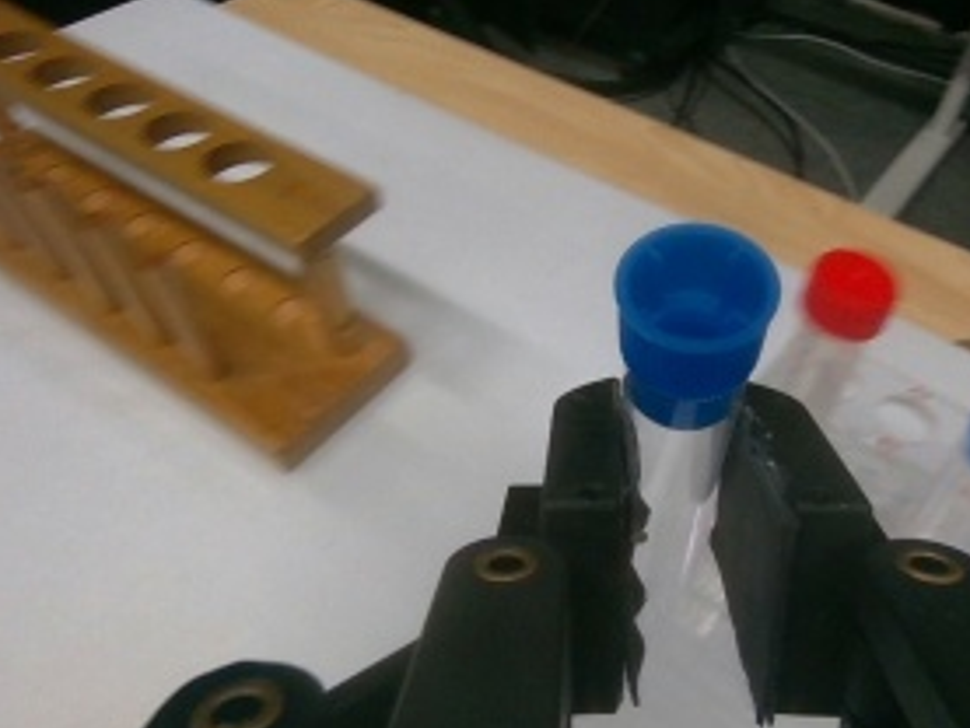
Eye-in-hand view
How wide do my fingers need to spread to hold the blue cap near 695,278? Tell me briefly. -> It's about 1.3 cm across.
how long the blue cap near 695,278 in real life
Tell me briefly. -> 2.1 cm, roughly.
